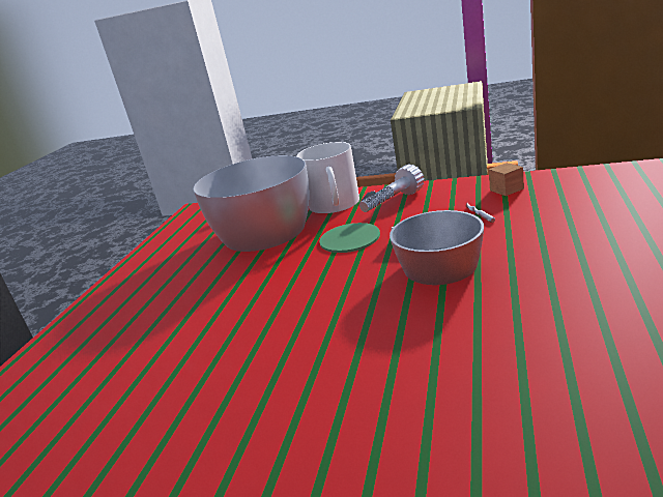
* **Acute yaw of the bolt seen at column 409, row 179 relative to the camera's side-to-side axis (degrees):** 46
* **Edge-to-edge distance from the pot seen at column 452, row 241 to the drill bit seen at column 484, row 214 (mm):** 82
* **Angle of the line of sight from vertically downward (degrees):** 64
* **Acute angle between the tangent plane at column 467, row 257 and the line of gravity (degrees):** 12
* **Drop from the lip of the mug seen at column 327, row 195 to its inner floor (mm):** 87
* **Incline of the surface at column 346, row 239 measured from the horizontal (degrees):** 0
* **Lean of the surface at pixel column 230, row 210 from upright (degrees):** 4
